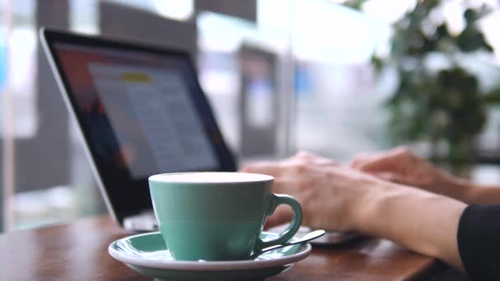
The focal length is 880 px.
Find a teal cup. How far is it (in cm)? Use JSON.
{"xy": [218, 214], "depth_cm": 63.0}
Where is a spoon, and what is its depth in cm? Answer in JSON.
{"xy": [293, 242], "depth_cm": 67.1}
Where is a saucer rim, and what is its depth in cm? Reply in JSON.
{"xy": [206, 264], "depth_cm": 60.1}
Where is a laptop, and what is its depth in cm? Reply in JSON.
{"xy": [136, 117], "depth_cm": 91.7}
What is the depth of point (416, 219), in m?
0.808
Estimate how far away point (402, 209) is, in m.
0.819
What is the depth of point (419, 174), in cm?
103.1
